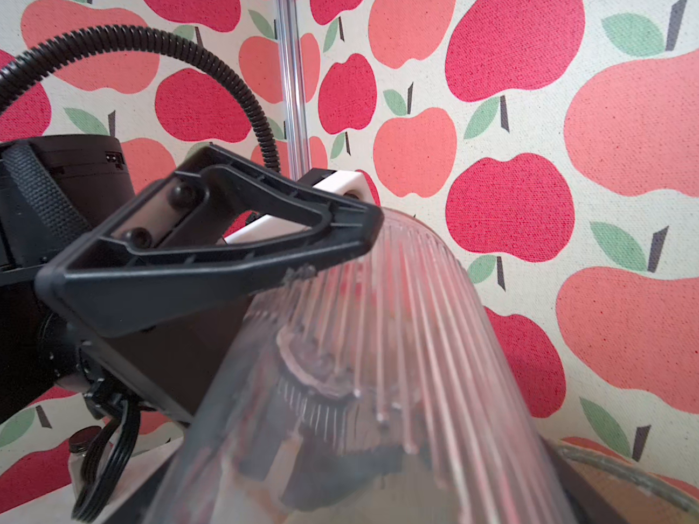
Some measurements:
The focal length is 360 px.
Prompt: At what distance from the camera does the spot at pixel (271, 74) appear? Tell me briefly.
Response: 0.823 meters from the camera.

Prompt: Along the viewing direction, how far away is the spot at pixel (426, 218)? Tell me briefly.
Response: The spot at pixel (426, 218) sits about 0.610 meters away.

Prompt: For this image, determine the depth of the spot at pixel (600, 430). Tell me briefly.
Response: 0.439 meters from the camera.

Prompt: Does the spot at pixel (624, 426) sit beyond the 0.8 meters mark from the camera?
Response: No.

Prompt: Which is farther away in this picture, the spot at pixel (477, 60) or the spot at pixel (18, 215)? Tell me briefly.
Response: The spot at pixel (477, 60), it's more distant.

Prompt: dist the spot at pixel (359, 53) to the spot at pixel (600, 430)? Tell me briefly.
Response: I get 0.676 meters.

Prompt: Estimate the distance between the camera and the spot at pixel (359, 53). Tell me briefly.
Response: Its depth is about 0.680 meters.

